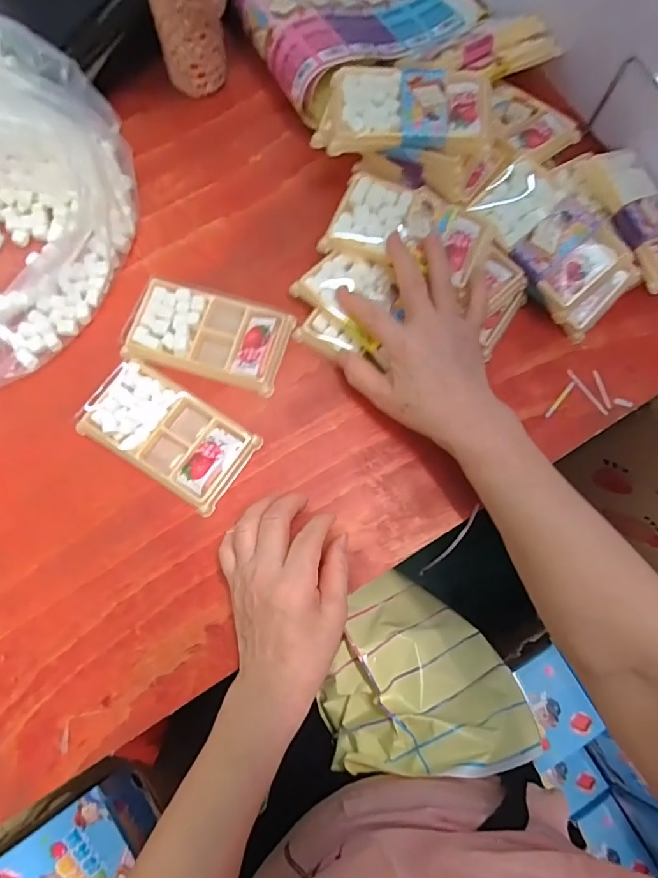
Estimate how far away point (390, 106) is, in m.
0.39
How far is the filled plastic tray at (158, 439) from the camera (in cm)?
39.4
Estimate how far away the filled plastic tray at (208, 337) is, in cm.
41.4
